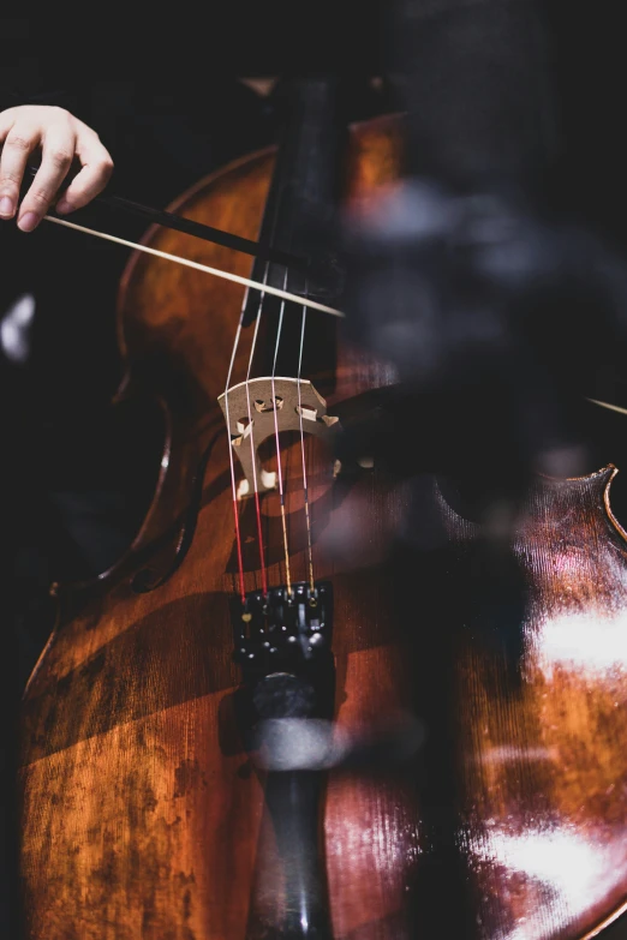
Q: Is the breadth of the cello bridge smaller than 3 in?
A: no
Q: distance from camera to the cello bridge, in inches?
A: 25 in
